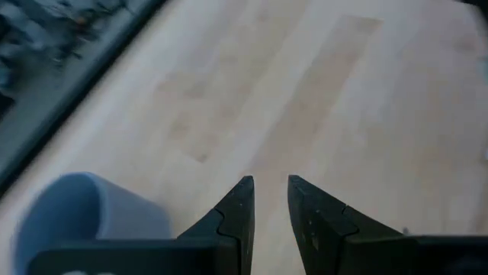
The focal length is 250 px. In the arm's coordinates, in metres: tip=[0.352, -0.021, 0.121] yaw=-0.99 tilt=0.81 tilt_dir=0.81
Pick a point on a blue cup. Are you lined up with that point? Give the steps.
Blue cup: pixel (85, 218)
Going straight down, the gripper lands at: (291, 219)
Offset right in the picture ≈ -0.191 m
Offset up in the picture ≈ 0.001 m
Picture right, in the arm's axes = (cos(yaw), sin(yaw)) = (cos(-0.99), sin(-0.99)) = (0.549, -0.836)
Picture up, in the arm's axes = (-sin(yaw), cos(yaw)) = (0.836, 0.549)
Move = offset right × picture right + offset up × picture up = -0.191 × (0.549, -0.836) + 0.001 × (0.836, 0.549) = (-0.104, 0.160) m
Goal = tip + move = (0.352, -0.021) + (-0.104, 0.160) = (0.248, 0.139) m
Distance to move = √((-0.104)² + 0.160²) = 0.191 m
Lined up (within 0.02 m)? 0.191 ≥ 0.02, so no
